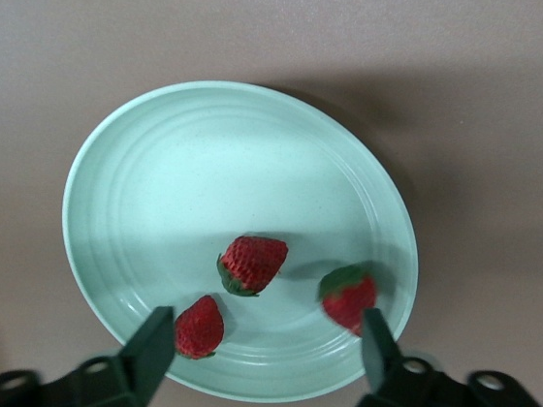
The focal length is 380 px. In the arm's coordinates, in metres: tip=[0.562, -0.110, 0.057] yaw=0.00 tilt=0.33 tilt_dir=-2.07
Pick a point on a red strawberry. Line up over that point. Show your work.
Red strawberry: pixel (253, 259)
Going straight down, the gripper lands at: (288, 255)
Offset right in the picture ~ -0.015 m
Offset up in the picture ~ 0.007 m
Picture right, in the arm's axes = (cos(yaw), sin(yaw)) = (cos(0.00), sin(0.00)) = (1.000, 0.000)
Picture up, in the arm's axes = (-sin(yaw), cos(yaw)) = (0.000, 1.000)
Move = offset right * picture right + offset up * picture up = -0.015 * (1.000, 0.000) + 0.007 * (0.000, 1.000) = (-0.015, 0.007) m
Goal = tip + move = (0.562, -0.110) + (-0.015, 0.007) = (0.547, -0.103) m
Length of the move = sqrt((-0.015)**2 + 0.007**2) = 0.017 m
Lined up before the move (within 0.02 m)? 0.017 < 0.02, so yes
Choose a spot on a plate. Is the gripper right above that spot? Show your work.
Plate: pixel (202, 164)
Going straight down, the gripper lands at: (288, 255)
Offset right in the picture ~ -0.049 m
Offset up in the picture ~ 0.049 m
Picture right, in the arm's axes = (cos(yaw), sin(yaw)) = (cos(0.00), sin(0.00)) = (1.000, 0.000)
Picture up, in the arm's axes = (-sin(yaw), cos(yaw)) = (0.000, 1.000)
Move = offset right * picture right + offset up * picture up = -0.049 * (1.000, 0.000) + 0.049 * (0.000, 1.000) = (-0.049, 0.049) m
Goal = tip + move = (0.562, -0.110) + (-0.049, 0.049) = (0.513, -0.061) m
Length of the move = sqrt((-0.049)**2 + 0.049**2) = 0.069 m
Lined up (within 0.02 m)? 0.069 >= 0.02, so no
